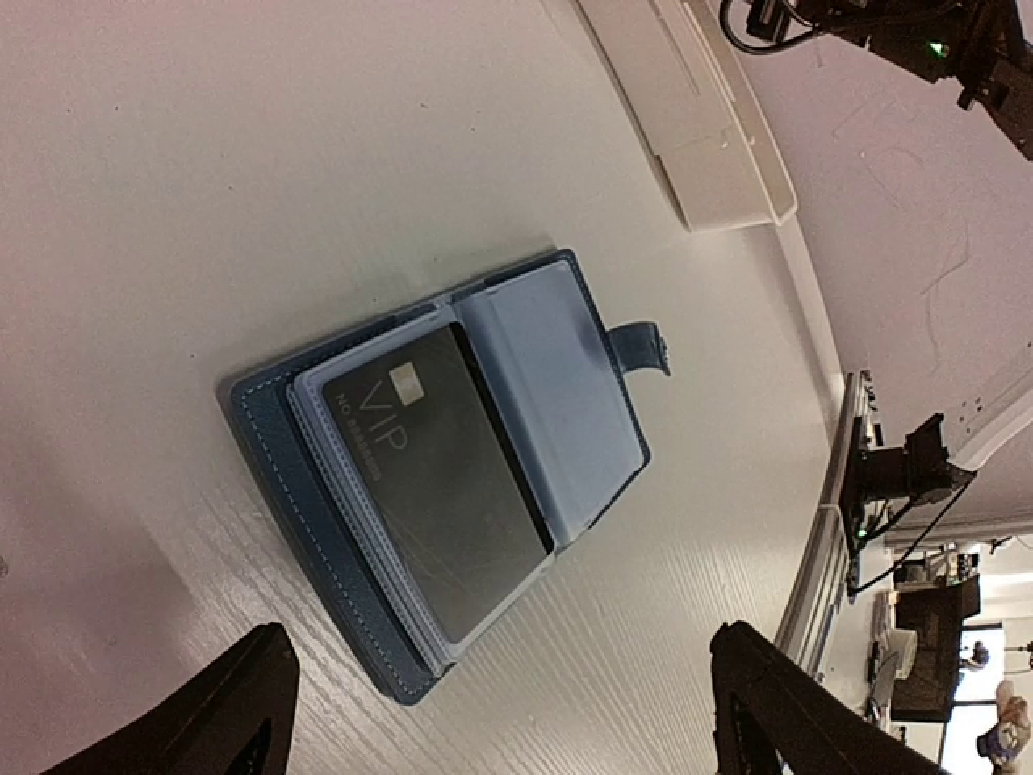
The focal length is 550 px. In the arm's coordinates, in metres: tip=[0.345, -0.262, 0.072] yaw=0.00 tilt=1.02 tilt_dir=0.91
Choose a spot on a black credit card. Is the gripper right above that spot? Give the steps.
Black credit card: at (414, 412)
Spot straight below the gripper: (344, 622)
Error right in the picture ≈ 0.015 m
Error up in the picture ≈ 0.059 m
Picture right, in the arm's axes = (cos(yaw), sin(yaw)) = (cos(0.00), sin(0.00)) = (1.000, 0.000)
Picture up, in the arm's axes = (-sin(yaw), cos(yaw)) = (0.000, 1.000)
Move = error right * picture right + error up * picture up = 0.015 * (1.000, 0.000) + 0.059 * (0.000, 1.000) = (0.015, 0.059) m
Target = tip + move = (0.345, -0.262) + (0.015, 0.059) = (0.360, -0.203) m
Length of the move = sqrt(0.015^2 + 0.059^2) = 0.061 m
Lined up (within 0.02 m)? 0.061 >= 0.02, so no
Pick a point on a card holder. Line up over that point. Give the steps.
Card holder: at (514, 351)
Spot straight below the gripper: (344, 622)
Error right in the picture ≈ 0.056 m
Error up in the picture ≈ 0.088 m
Picture right, in the arm's axes = (cos(yaw), sin(yaw)) = (cos(0.00), sin(0.00)) = (1.000, 0.000)
Picture up, in the arm's axes = (-sin(yaw), cos(yaw)) = (0.000, 1.000)
Move = error right * picture right + error up * picture up = 0.056 * (1.000, 0.000) + 0.088 * (0.000, 1.000) = (0.056, 0.088) m
Target = tip + move = (0.345, -0.262) + (0.056, 0.088) = (0.401, -0.174) m
Length of the move = sqrt(0.056^2 + 0.088^2) = 0.104 m
Lined up before moving (within 0.02 m)? 0.104 >= 0.02, so no
